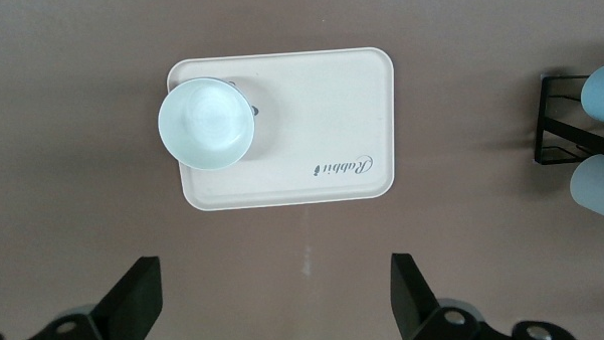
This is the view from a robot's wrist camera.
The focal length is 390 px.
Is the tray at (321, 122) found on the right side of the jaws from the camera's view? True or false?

true

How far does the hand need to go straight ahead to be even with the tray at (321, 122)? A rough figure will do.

approximately 39 cm

